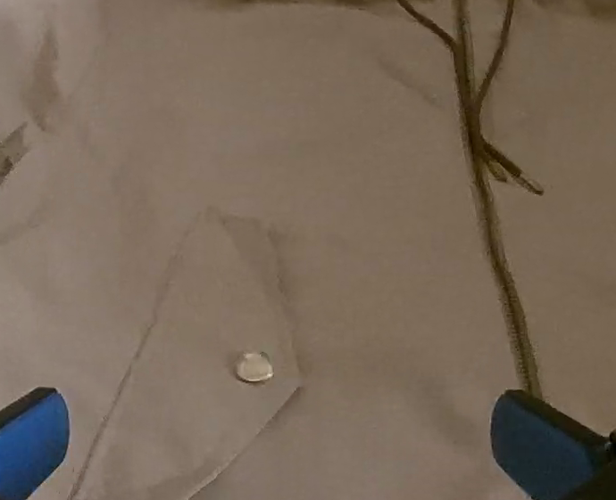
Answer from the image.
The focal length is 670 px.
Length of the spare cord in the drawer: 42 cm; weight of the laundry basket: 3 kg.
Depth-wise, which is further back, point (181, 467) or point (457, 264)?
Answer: point (457, 264)
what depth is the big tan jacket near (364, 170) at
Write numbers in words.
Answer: thirty-seven centimetres
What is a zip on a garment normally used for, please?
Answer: Fastening it closed
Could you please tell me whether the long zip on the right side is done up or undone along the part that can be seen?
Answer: The zip appears to be done up along the part that can be seen.
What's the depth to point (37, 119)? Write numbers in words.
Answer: thirty-five centimetres
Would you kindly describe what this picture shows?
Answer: It shows a close view of a brownish-tan garment with a long zip, dangling cords and a pointed flap with a shiny round snap, with two blue gripper fingertips at the lower edges.
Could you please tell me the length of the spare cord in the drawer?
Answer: 42 cm
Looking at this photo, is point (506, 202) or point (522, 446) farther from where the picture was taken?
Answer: point (506, 202)
